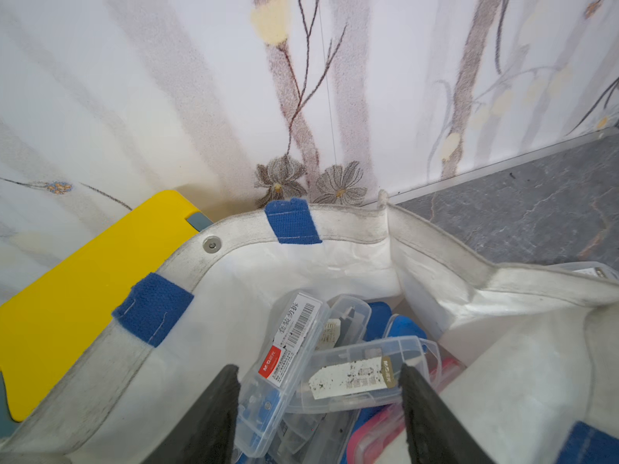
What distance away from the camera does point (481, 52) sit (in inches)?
13.09

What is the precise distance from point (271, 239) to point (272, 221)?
0.02m

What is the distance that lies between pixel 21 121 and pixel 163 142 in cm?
12.2

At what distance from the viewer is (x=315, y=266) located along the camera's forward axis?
224 millimetres

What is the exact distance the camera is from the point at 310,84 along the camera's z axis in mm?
311

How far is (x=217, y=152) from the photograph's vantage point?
342 mm

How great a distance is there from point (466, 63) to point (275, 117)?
0.867 ft

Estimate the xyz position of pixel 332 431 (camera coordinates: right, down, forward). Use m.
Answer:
(0.019, 0.157, 0.219)

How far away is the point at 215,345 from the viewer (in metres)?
0.21

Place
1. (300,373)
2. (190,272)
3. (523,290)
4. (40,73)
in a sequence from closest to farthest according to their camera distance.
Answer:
(523,290)
(190,272)
(300,373)
(40,73)

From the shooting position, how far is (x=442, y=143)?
42.0 centimetres

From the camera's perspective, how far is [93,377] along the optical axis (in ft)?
0.48

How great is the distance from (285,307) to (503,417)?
0.580 ft

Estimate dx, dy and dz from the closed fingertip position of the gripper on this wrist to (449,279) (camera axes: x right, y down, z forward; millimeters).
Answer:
(83, -22, 62)

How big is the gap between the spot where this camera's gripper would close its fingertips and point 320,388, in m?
0.14

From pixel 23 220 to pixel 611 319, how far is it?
0.55 meters

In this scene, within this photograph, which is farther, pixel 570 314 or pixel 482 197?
pixel 482 197

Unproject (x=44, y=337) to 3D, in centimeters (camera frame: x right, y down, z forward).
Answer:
(-22.0, 8.2, 22.5)

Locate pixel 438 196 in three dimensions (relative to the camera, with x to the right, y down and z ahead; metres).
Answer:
(0.216, -0.056, 0.427)

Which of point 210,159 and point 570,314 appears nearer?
point 570,314

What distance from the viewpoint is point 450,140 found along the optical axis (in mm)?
419

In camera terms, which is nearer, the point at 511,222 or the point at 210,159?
the point at 210,159

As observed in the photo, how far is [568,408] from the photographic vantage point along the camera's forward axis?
12.9cm

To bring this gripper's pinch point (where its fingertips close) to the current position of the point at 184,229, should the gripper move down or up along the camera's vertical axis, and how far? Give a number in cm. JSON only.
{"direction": "up", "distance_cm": 5.2}

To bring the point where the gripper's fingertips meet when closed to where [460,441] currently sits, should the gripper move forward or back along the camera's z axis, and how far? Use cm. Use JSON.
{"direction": "back", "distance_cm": 3.6}

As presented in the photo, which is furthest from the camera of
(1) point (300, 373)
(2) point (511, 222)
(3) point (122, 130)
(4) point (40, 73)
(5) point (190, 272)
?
(2) point (511, 222)

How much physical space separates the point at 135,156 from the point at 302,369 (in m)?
0.30
